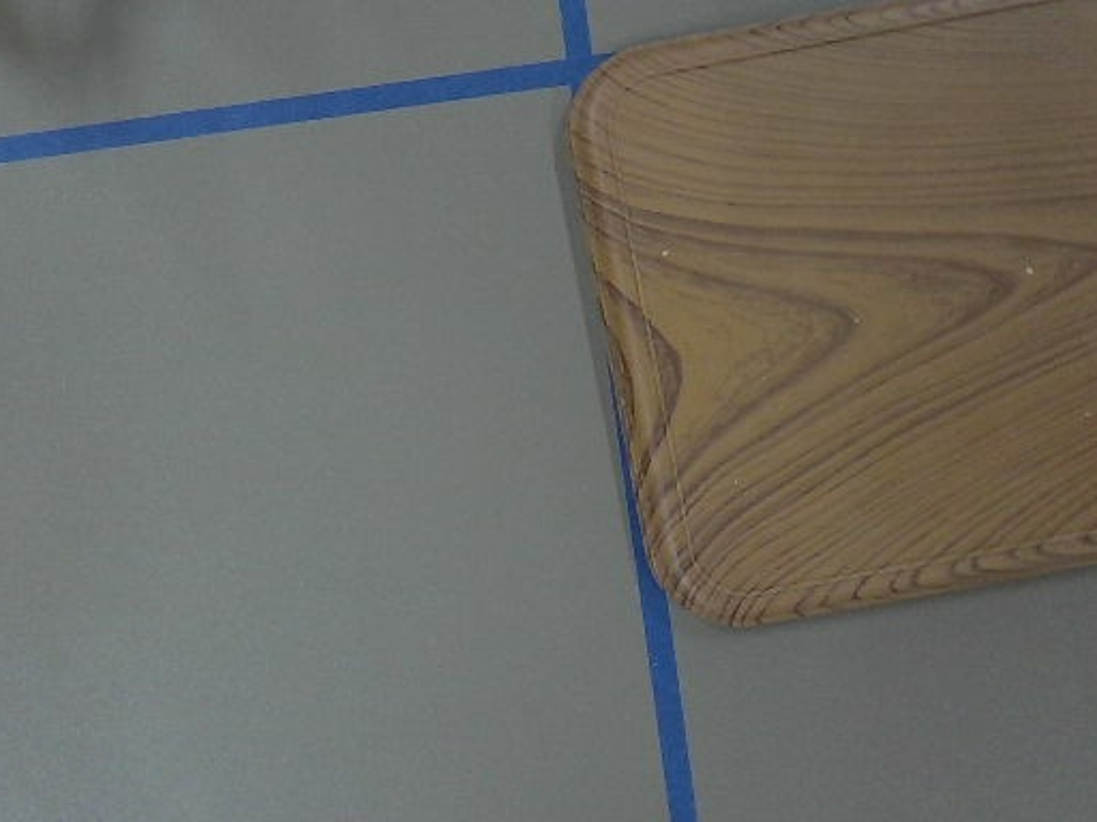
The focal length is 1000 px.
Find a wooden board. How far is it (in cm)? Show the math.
Location: (853, 212)
Opposite edges: (839, 14), (946, 589)
Span in the image = sqrt((946 - 839)**2 + (589 - 14)**2) = 585 px
Actual span ~ 21.0 cm
Distance = focal length * actual span / span in the image = 1000 * 21.0 / 585 = 35.9 cm
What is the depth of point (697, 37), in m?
0.366
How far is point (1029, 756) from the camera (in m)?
0.359
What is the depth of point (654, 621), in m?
0.367
